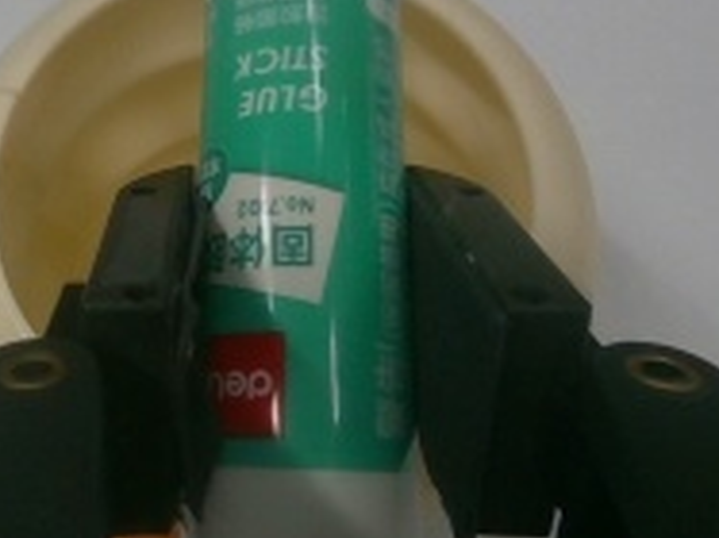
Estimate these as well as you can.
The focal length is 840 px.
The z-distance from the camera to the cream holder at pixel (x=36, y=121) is 12.5 centimeters.
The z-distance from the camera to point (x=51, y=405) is 6.4 centimeters.
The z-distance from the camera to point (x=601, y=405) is 7.2 centimeters.
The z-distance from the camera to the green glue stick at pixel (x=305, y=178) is 9.1 centimeters.
